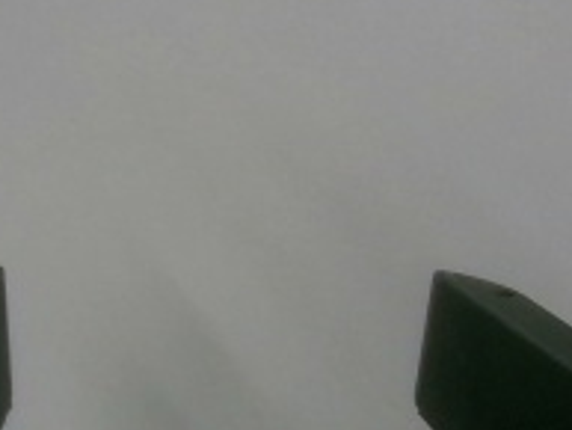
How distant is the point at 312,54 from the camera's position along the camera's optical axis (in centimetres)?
25.1

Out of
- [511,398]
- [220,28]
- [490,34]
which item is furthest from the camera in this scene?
[490,34]

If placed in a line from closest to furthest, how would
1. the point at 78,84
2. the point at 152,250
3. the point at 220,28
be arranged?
the point at 152,250 < the point at 78,84 < the point at 220,28

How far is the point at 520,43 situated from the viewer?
274 millimetres

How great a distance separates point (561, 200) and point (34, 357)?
17.8 centimetres

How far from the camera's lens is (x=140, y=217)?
20.0cm

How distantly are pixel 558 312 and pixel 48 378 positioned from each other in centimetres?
15.3

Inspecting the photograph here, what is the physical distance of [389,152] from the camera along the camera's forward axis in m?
0.233

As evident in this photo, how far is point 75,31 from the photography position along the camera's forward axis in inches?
9.35

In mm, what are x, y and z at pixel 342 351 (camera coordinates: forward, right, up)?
(190, 15, -40)

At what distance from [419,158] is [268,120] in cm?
5.3

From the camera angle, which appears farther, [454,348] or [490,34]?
[490,34]

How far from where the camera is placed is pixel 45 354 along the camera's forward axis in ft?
0.557

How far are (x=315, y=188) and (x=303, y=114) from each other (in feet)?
0.103

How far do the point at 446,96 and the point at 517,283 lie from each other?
2.96 inches

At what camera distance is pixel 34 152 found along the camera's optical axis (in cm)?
20.5

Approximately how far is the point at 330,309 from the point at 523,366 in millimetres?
111

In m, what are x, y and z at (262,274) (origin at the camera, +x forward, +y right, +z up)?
(0.198, -0.008, -0.018)

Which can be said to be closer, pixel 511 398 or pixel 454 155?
pixel 511 398

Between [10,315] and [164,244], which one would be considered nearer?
[10,315]

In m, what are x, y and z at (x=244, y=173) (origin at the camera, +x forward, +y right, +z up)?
(0.216, -0.015, 0.013)

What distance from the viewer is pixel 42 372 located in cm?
16.7

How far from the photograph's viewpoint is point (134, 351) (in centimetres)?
17.6
